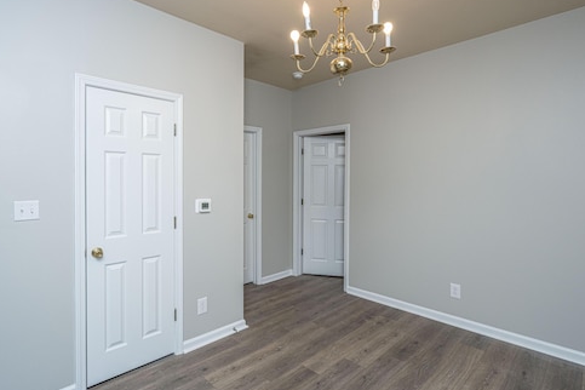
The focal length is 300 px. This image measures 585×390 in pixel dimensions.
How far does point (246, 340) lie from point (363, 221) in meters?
1.91

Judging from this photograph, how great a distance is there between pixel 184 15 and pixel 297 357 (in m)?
2.90

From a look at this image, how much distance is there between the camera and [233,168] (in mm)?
2865

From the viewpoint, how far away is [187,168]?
2.51 meters

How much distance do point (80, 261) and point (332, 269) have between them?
3.30 metres

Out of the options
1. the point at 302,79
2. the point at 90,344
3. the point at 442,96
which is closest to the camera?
the point at 90,344

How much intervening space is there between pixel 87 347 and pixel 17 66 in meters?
1.83

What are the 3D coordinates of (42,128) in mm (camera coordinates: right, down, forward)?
(-1542, -412, 1802)

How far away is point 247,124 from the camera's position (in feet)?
13.0

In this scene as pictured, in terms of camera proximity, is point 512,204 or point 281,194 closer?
point 512,204

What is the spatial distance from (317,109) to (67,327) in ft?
11.5

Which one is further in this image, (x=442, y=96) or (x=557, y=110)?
(x=442, y=96)

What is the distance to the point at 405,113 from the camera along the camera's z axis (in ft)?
11.0

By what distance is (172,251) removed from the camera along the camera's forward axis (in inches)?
96.8

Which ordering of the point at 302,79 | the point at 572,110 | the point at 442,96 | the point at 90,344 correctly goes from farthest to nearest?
the point at 302,79 > the point at 442,96 > the point at 572,110 > the point at 90,344

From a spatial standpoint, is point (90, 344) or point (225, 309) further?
point (225, 309)

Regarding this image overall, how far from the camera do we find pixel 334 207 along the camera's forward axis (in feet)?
14.6

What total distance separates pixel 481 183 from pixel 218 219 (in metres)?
2.46

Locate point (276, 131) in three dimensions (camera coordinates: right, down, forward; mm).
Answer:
(-238, -925, 4316)

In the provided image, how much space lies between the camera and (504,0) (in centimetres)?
222

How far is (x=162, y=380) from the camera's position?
2.20m

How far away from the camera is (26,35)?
1.72 m

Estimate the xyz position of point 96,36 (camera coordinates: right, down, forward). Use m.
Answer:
(-1.35, -1.09, 1.98)
